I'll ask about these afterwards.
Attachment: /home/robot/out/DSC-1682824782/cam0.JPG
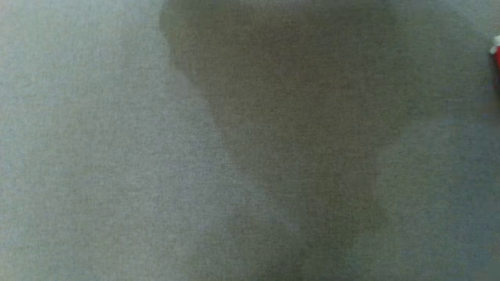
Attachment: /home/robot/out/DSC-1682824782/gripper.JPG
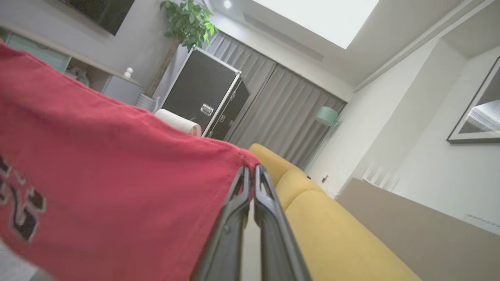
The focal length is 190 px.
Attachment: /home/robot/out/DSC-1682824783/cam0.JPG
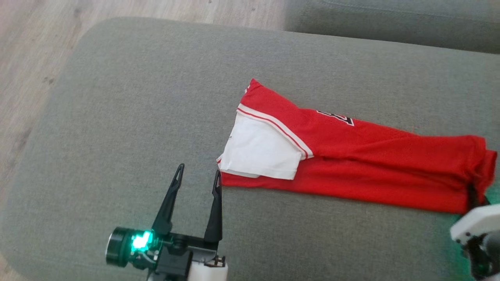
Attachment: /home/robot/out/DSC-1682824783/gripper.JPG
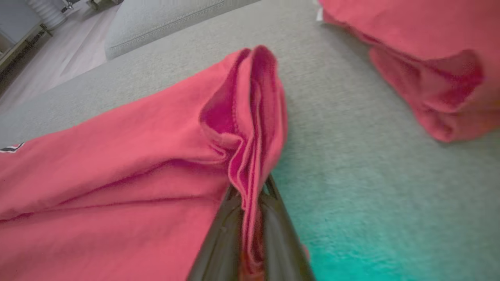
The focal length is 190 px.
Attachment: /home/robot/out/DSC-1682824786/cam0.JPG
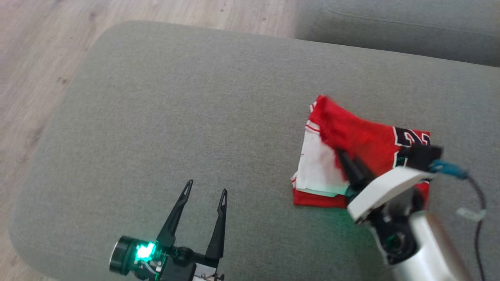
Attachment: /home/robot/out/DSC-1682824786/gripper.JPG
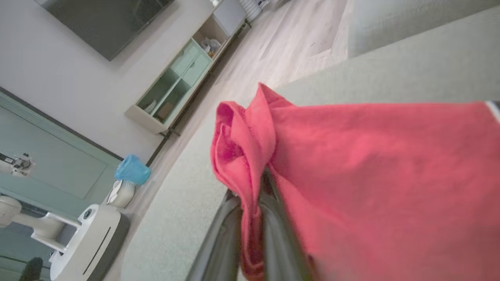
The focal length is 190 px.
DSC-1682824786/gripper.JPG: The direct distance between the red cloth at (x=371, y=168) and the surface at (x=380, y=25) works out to 0.38 m.
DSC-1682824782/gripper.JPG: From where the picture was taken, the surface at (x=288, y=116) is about 3.36 m away.
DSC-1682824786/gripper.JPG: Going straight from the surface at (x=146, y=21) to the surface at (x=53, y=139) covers 1.45 m.
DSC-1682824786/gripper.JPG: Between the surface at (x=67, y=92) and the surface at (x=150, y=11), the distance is 1.15 m.
